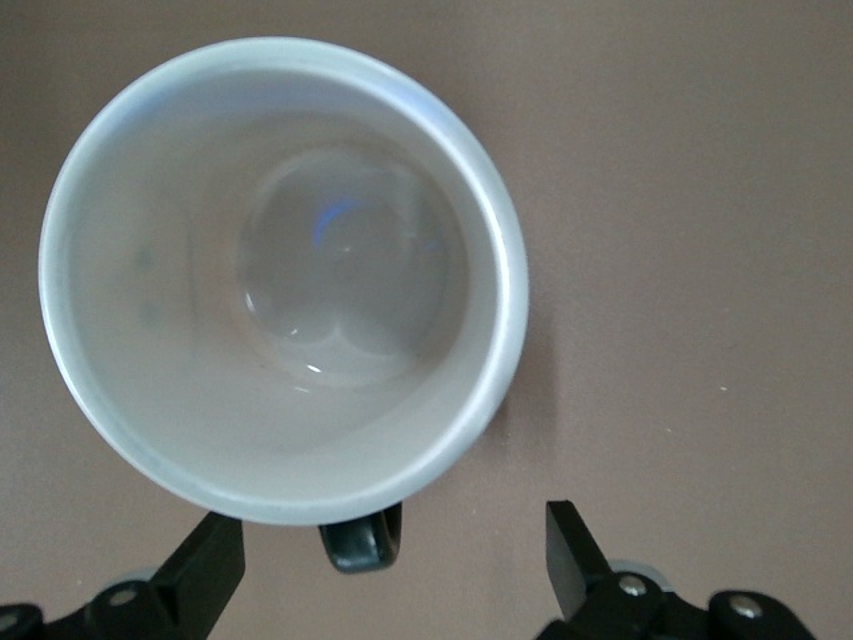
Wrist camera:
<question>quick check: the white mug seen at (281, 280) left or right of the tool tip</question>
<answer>left</answer>
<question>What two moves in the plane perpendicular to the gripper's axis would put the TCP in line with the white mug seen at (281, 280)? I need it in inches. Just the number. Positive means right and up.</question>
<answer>(-1.7, 2.8)</answer>
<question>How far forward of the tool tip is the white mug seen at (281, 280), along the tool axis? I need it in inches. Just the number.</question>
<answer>1.2</answer>
